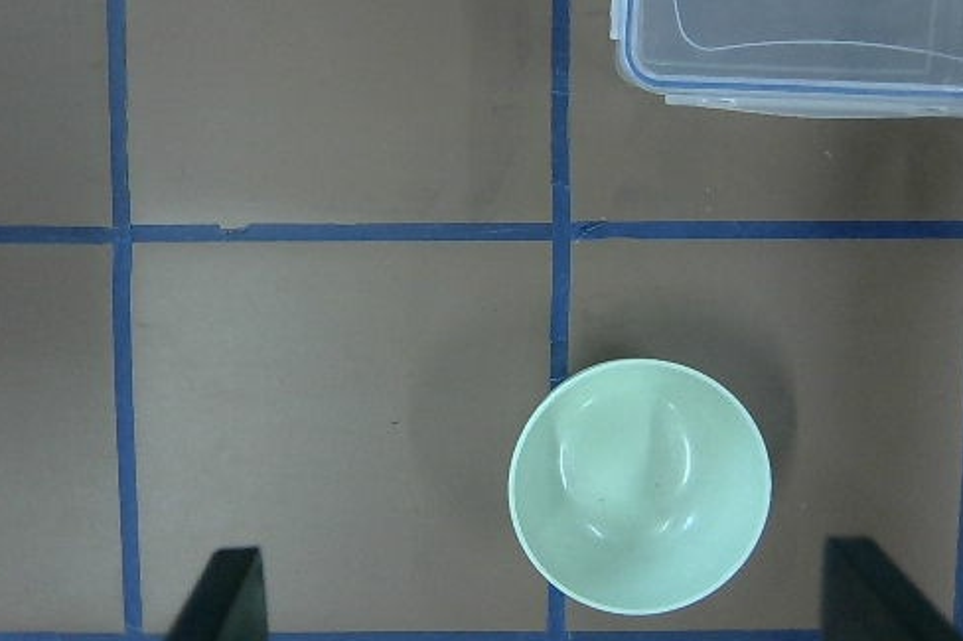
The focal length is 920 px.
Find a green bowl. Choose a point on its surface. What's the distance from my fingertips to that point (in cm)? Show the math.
Where the fingertips would meet: pixel (537, 563), depth ≈ 16.0 cm
Green bowl: pixel (638, 468), depth ≈ 52.3 cm
Ahead = object depth - fingertip depth = 52.3 - 16.0 = 36.3 cm
Right of the fingertips ≈ 8.4 cm
Down from the fingertips ≈ 7.7 cm
Total distance = √(ahead² + right² + down²) = √(36.3² + 8.4² + 7.7²) = 38.0 cm
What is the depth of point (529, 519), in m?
0.487
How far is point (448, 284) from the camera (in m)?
0.519
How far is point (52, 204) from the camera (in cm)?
51.4
